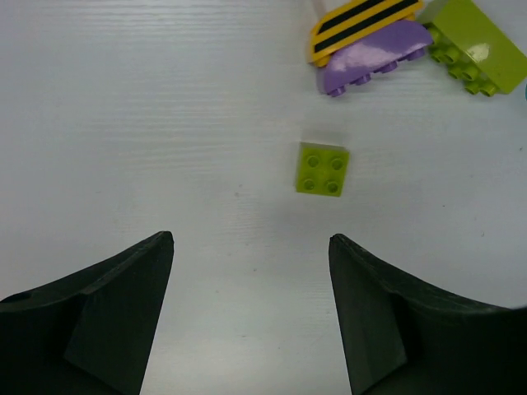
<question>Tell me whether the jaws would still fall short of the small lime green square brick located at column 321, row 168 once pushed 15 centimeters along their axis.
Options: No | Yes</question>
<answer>No</answer>
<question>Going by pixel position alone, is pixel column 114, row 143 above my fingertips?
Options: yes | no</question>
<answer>yes</answer>
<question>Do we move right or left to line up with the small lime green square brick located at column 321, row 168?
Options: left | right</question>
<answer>right</answer>
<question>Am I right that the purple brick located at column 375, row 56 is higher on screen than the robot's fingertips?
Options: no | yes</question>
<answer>yes</answer>
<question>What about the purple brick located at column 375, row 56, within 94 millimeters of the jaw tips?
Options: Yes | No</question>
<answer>No</answer>
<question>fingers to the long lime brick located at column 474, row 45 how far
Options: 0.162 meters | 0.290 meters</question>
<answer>0.162 meters</answer>
